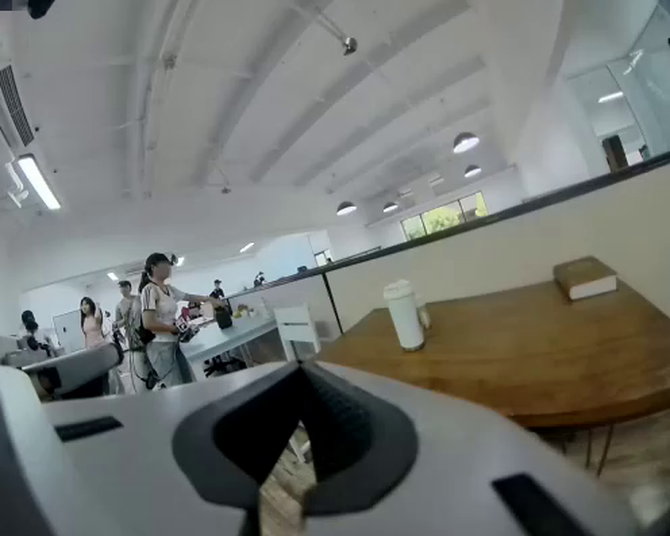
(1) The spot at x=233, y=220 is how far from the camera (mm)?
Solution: 4179
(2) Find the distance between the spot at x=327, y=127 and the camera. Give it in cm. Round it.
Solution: 343
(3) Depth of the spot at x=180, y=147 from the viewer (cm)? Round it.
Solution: 237
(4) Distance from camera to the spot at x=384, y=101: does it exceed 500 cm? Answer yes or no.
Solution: No.
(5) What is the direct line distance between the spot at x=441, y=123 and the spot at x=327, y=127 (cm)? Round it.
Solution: 251
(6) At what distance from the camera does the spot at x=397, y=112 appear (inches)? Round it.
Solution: 130
